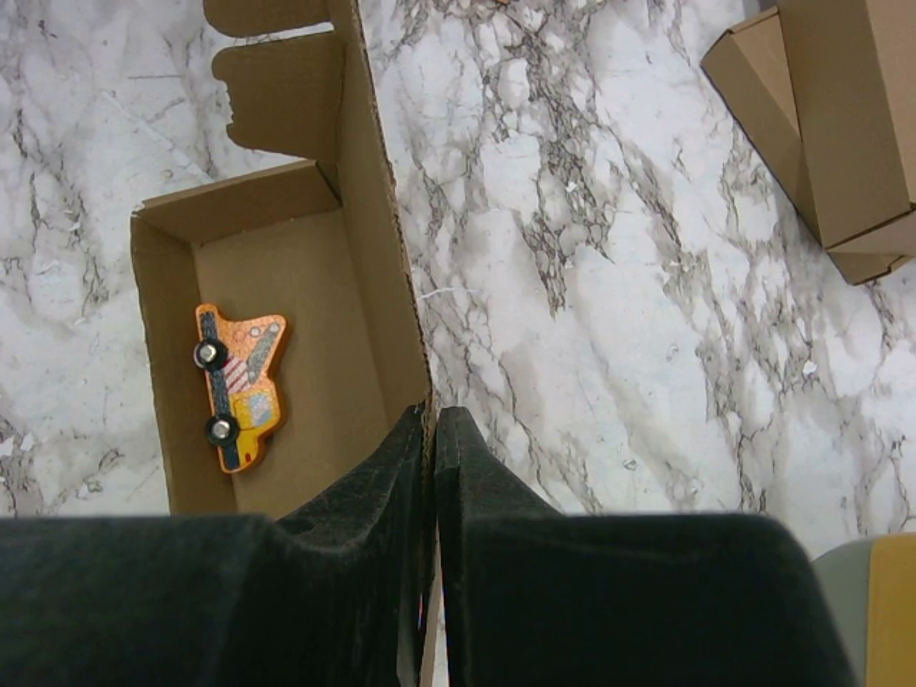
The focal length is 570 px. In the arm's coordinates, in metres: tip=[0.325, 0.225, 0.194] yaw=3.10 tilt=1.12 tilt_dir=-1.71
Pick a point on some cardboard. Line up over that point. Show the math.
Cardboard: at (850, 49)
Spot straight below the gripper: (383, 448)
Gap right in the picture ≈ 0.274 m
Gap up in the picture ≈ 0.236 m
Picture right, in the arm's axes = (cos(yaw), sin(yaw)) = (cos(3.10), sin(3.10)) = (-0.999, 0.042)
Picture up, in the arm's axes = (-sin(yaw), cos(yaw)) = (-0.042, -0.999)
Move = gap right × picture right + gap up × picture up = 0.274 × (-0.999, 0.042) + 0.236 × (-0.042, -0.999) = (-0.284, -0.224) m
Goal = tip + move = (0.325, 0.225) + (-0.284, -0.224) = (0.041, 0.001) m
Distance to move = √((-0.284)² + (-0.224)²) = 0.362 m
Lined up before moving (within 0.02 m)? 0.362 ≥ 0.02, so no
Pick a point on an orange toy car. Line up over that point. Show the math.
Orange toy car: at (236, 354)
Spot straight below the gripper: (383, 448)
Gap right in the picture ≈ -0.078 m
Gap up in the picture ≈ 0.046 m
Picture right, in the arm's axes = (cos(yaw), sin(yaw)) = (cos(3.10), sin(3.10)) = (-0.999, 0.042)
Picture up, in the arm's axes = (-sin(yaw), cos(yaw)) = (-0.042, -0.999)
Move = gap right × picture right + gap up × picture up = -0.078 × (-0.999, 0.042) + 0.046 × (-0.042, -0.999) = (0.076, -0.049) m
Goal = tip + move = (0.325, 0.225) + (0.076, -0.049) = (0.401, 0.176) m
Distance to move = √(0.076² + (-0.049)²) = 0.090 m
Lined up before moving (within 0.02 m)? 0.090 ≥ 0.02, so no
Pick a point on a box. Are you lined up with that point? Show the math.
Box: at (746, 63)
Spot straight below the gripper: (383, 448)
Gap right in the picture ≈ 0.242 m
Gap up in the picture ≈ 0.260 m
Picture right, in the arm's axes = (cos(yaw), sin(yaw)) = (cos(3.10), sin(3.10)) = (-0.999, 0.042)
Picture up, in the arm's axes = (-sin(yaw), cos(yaw)) = (-0.042, -0.999)
Move = gap right × picture right + gap up × picture up = 0.242 × (-0.999, 0.042) + 0.260 × (-0.042, -0.999) = (-0.253, -0.250) m
Goal = tip + move = (0.325, 0.225) + (-0.253, -0.250) = (0.072, -0.025) m
Distance to move = √((-0.253)² + (-0.250)²) = 0.356 m
Lined up (within 0.02 m)? 0.356 ≥ 0.02, so no
